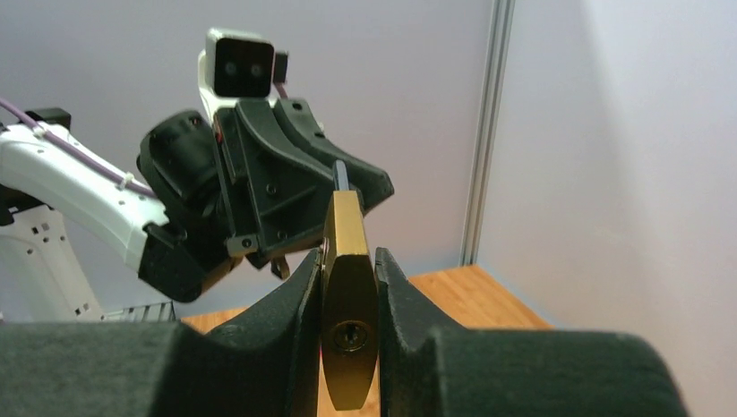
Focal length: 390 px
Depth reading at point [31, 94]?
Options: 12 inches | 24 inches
24 inches
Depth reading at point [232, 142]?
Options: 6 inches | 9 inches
9 inches
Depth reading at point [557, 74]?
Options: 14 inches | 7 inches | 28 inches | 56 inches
28 inches
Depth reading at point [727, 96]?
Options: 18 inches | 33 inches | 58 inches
18 inches
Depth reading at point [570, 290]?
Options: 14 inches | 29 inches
29 inches
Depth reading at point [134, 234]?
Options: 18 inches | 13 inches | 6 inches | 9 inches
13 inches
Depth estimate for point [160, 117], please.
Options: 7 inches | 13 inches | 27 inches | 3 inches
27 inches
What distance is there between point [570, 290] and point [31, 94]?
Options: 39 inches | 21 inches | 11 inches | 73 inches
39 inches
